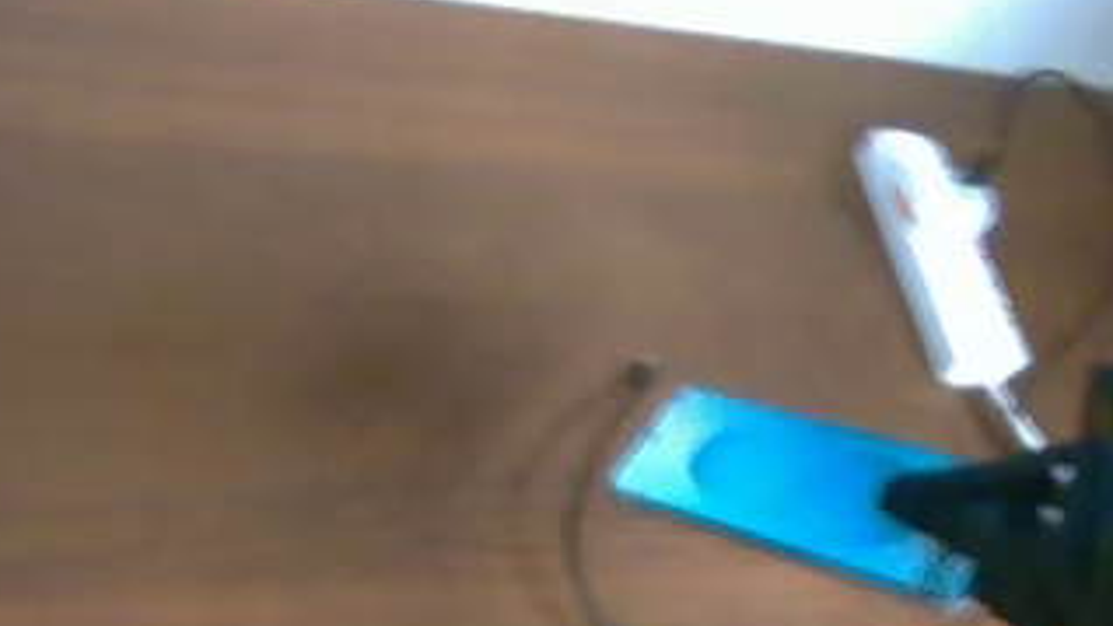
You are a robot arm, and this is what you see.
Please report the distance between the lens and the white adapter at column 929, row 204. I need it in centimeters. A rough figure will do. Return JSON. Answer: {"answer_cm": 78}
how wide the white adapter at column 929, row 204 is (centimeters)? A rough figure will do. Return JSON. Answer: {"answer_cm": 7}
